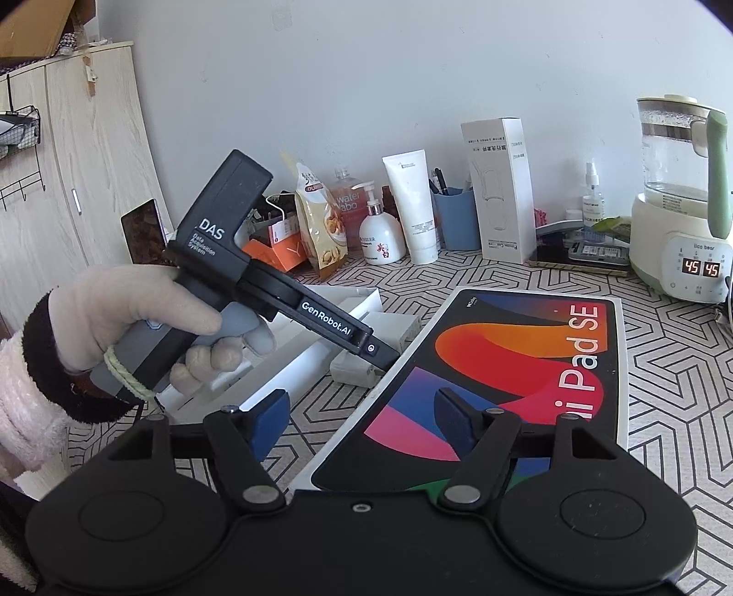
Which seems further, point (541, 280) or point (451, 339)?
point (541, 280)

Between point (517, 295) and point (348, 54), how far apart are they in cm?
58.2

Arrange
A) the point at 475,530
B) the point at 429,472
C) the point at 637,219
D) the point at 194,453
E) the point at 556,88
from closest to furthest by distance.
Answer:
the point at 475,530 → the point at 194,453 → the point at 429,472 → the point at 637,219 → the point at 556,88

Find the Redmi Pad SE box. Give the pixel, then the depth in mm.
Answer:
(504, 356), 235 mm

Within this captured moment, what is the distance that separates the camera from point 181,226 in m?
0.172

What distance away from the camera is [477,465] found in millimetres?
66

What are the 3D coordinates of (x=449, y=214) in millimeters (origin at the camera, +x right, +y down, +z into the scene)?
(147, -173, 534)

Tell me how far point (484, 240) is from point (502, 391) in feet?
1.142

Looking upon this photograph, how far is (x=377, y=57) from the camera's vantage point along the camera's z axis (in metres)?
0.511

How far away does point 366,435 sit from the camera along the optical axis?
0.203 meters

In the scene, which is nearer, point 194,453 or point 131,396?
point 194,453

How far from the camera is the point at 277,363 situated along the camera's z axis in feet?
1.054

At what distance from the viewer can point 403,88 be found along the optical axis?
0.524 m

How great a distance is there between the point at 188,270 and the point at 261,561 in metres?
0.198

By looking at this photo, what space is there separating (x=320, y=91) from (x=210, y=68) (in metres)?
0.430

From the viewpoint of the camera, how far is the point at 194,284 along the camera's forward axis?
20.4 centimetres

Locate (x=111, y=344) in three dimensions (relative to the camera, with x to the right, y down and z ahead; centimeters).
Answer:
(-17.4, 1.8, 19.1)

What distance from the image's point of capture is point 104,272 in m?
0.184
